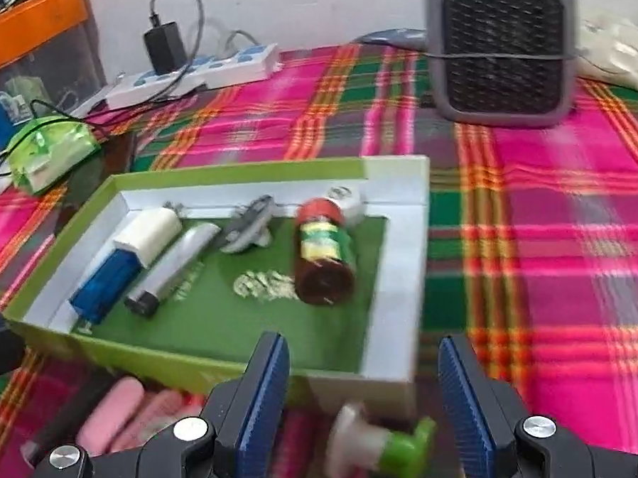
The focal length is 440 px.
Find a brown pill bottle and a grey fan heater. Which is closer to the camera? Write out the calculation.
Brown pill bottle: pixel (325, 256), depth ≈ 20.5 cm
Grey fan heater: pixel (499, 18), depth ≈ 27.6 cm
Comparison: 20.5 < 27.6
Answer: brown pill bottle
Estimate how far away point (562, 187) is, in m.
0.267
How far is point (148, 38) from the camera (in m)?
0.487
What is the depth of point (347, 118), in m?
0.370
